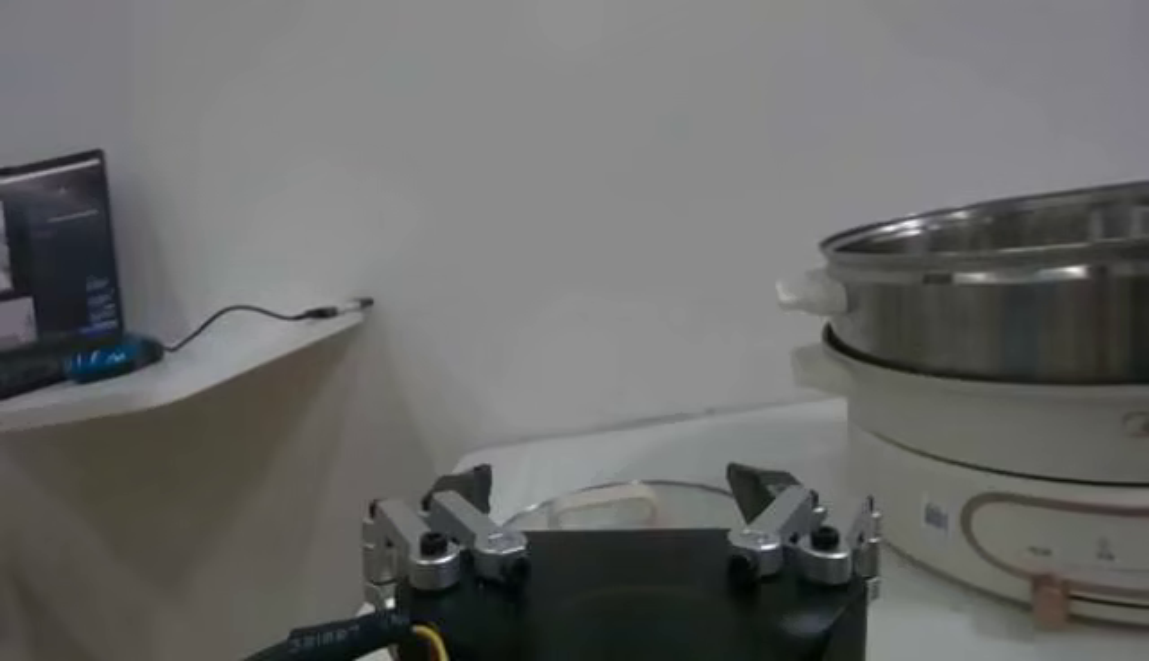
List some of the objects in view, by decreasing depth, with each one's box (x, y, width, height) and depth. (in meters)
blue black device: [65, 334, 100, 49]; 0.545 m
glass pot lid: [506, 480, 237, 50]; 0.484 m
white electric cooker: [794, 343, 355, 284]; 0.324 m
stainless steel steamer pot: [777, 181, 372, 203]; 0.294 m

